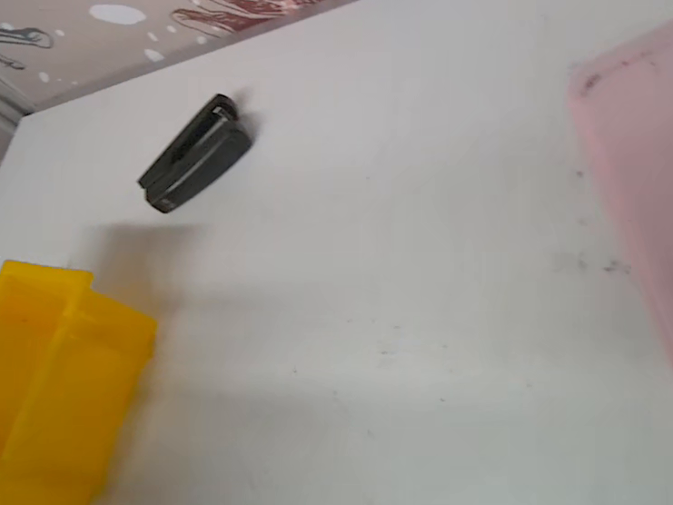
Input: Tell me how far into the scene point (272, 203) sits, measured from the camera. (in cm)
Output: about 46.7 cm
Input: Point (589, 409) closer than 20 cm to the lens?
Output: no
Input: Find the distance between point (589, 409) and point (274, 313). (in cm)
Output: about 20.8 cm
